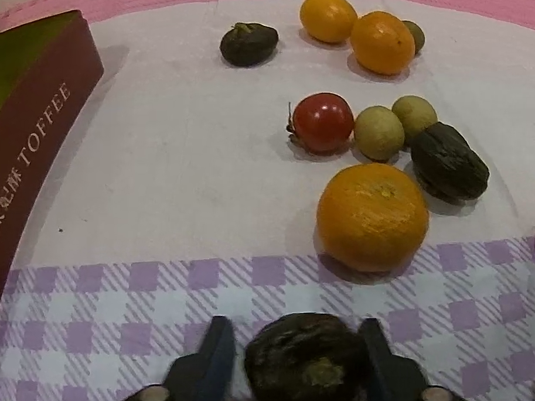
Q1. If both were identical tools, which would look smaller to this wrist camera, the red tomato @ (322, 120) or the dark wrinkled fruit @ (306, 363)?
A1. the red tomato

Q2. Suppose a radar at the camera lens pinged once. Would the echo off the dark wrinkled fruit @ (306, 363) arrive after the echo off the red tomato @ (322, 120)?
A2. no

